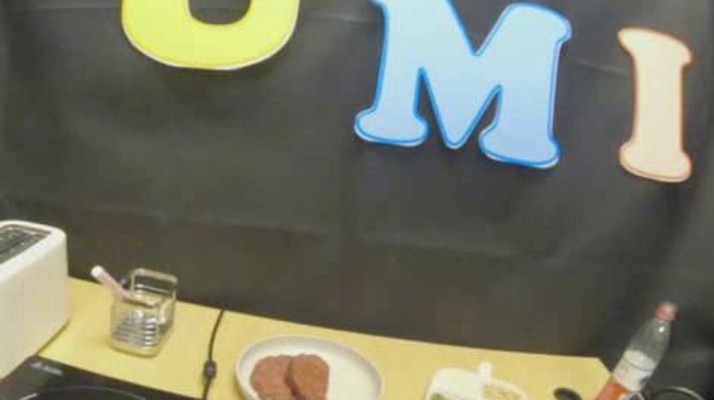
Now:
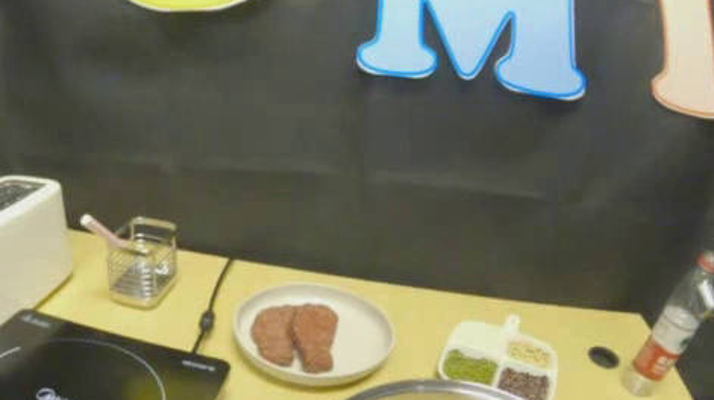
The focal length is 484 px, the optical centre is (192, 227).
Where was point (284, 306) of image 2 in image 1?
[280, 356]
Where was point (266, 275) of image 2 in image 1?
[257, 325]
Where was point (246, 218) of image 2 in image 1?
[237, 271]
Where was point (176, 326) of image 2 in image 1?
[180, 374]
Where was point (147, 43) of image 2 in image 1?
[152, 93]
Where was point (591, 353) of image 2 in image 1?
[557, 394]
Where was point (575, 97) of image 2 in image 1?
[549, 165]
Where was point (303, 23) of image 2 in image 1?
[307, 87]
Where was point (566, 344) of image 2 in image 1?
[533, 387]
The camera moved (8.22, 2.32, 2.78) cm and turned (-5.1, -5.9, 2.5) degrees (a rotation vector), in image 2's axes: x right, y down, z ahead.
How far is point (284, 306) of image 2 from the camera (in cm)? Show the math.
Same point in image 1: (280, 356)
Lens distortion: too large to triangulate
Depth by eye ≈ 68.1 cm
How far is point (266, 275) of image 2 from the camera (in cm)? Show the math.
Same point in image 1: (257, 325)
Lens distortion: too large to triangulate
Depth by eye ≈ 81.0 cm
